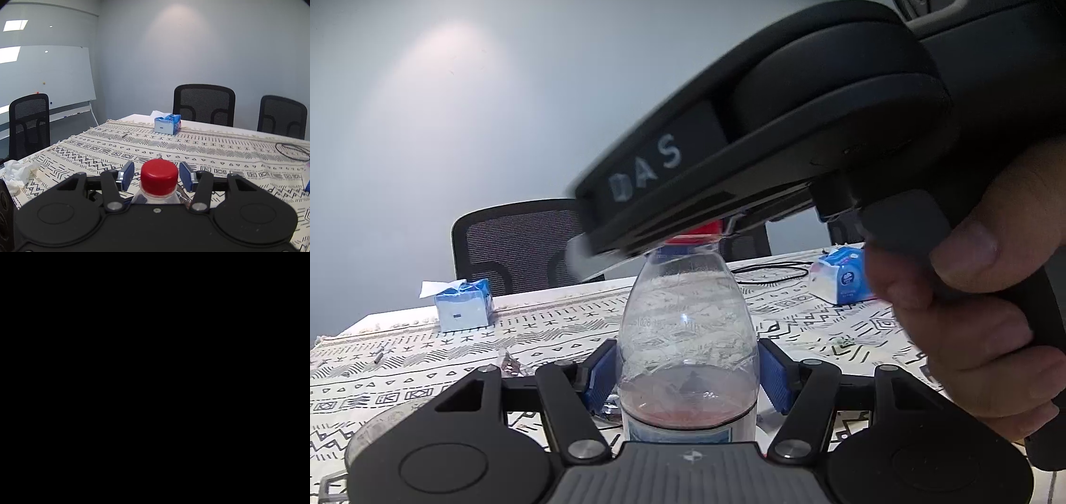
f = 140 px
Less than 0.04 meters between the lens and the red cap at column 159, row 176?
No
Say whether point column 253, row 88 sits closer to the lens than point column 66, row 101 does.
Yes
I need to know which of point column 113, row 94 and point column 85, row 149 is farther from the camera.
Probably point column 113, row 94.
